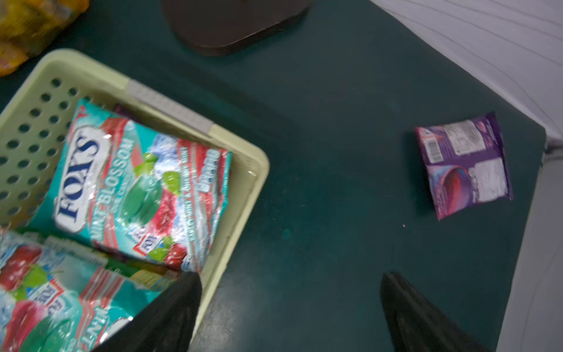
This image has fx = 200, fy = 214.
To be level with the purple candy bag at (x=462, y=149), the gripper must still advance 9.2 inches.
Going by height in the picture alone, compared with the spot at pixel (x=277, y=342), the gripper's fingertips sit higher.
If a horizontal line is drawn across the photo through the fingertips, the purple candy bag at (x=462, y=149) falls above it.
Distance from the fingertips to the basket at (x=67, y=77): 10.1 inches.
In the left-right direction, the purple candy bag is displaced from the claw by 10.7 inches to the right.
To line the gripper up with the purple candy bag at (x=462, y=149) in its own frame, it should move 10.7 inches to the right and 0.9 inches down.
